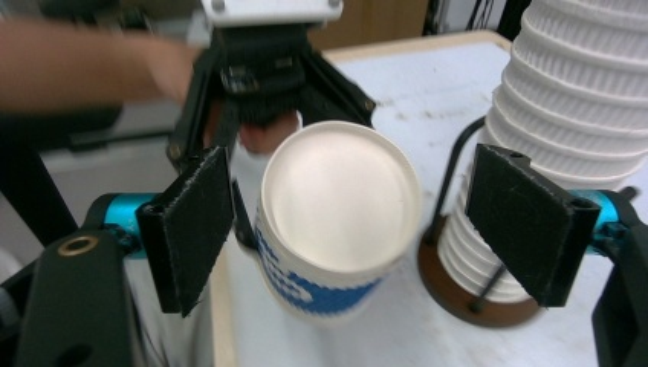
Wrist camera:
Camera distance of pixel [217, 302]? Approx. 0.27 m.
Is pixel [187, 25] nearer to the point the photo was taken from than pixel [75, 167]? Nope.
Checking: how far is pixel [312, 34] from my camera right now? Approx. 1.95 m.
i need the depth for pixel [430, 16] Approx. 2.07 m.
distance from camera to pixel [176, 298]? Approx. 0.07 m.
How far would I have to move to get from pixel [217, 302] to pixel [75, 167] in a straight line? Approx. 1.38 m.
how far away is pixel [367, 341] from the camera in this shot Approx. 0.24 m.
